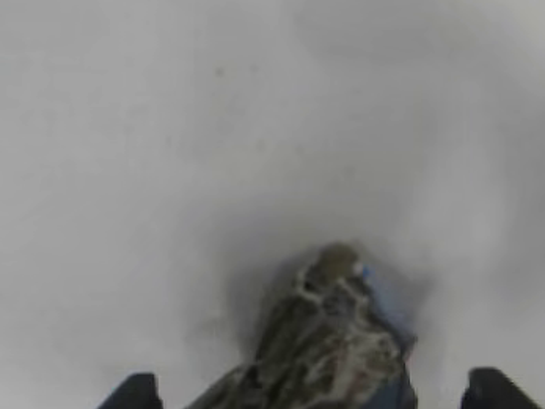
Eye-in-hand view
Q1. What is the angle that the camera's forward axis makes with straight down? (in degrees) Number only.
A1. 27

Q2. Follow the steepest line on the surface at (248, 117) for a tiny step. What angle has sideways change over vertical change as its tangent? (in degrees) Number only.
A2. 90

